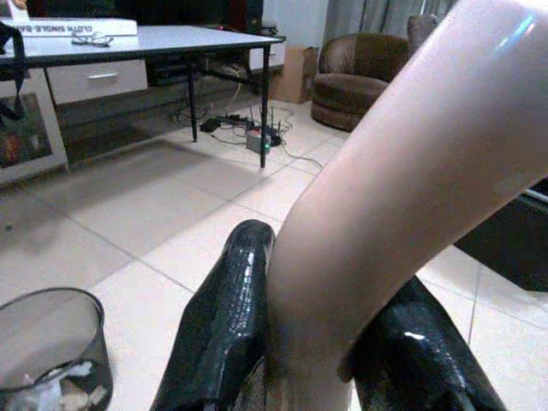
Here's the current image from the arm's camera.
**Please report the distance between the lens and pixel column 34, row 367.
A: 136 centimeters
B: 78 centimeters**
B

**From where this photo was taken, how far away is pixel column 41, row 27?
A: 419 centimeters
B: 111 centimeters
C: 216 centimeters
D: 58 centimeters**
B

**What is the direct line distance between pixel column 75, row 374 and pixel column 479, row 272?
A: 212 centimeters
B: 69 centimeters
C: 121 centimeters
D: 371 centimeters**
C

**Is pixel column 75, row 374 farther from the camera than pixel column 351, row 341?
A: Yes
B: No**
A

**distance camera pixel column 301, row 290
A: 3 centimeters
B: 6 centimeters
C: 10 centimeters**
B

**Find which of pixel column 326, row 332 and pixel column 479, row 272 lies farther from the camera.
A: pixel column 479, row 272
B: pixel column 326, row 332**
A

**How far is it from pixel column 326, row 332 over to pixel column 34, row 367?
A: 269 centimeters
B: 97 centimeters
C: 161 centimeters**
B

